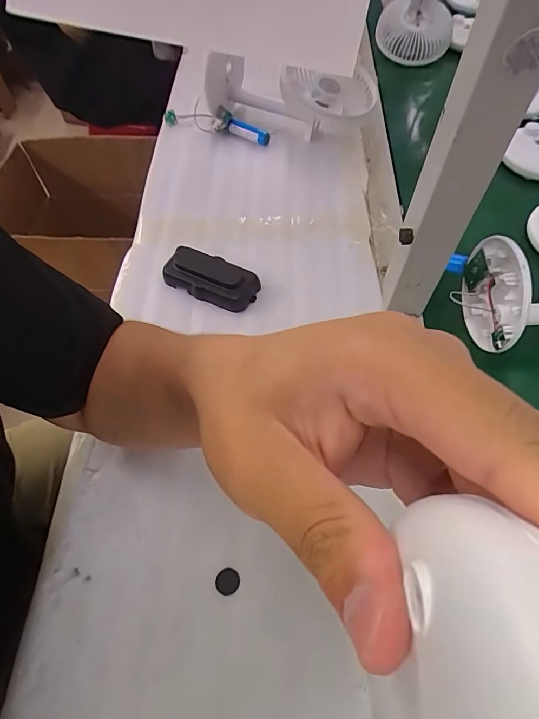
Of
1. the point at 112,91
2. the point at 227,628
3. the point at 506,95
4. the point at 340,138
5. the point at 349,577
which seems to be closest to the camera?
the point at 349,577

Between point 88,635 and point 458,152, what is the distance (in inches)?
17.32

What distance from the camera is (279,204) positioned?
616mm

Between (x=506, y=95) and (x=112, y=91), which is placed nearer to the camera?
(x=506, y=95)

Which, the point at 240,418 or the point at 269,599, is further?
the point at 269,599

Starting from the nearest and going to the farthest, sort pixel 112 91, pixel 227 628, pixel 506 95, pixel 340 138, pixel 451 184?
pixel 506 95 < pixel 227 628 < pixel 451 184 < pixel 340 138 < pixel 112 91

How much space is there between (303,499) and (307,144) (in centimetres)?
64.2

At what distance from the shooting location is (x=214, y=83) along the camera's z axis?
0.628 m

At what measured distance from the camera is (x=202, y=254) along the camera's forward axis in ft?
1.596

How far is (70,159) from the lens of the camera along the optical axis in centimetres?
117.2

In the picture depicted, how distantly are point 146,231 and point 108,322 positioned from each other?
0.260 metres

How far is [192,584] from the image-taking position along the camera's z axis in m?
0.328

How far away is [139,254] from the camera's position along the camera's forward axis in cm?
52.4

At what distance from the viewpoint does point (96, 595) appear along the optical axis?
0.326 m

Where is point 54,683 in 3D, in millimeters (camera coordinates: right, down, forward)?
(-149, 225, 292)

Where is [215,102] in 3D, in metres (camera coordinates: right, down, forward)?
(-0.082, -0.392, 0.641)

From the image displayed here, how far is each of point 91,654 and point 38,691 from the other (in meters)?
0.039

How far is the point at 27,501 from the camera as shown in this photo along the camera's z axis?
50.9 centimetres

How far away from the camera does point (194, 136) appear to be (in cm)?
66.3

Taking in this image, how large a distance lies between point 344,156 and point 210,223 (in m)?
0.218

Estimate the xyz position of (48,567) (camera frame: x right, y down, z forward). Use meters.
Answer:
(-0.177, 0.166, 0.336)

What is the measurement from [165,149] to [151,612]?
0.617 m

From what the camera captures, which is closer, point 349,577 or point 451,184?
point 349,577
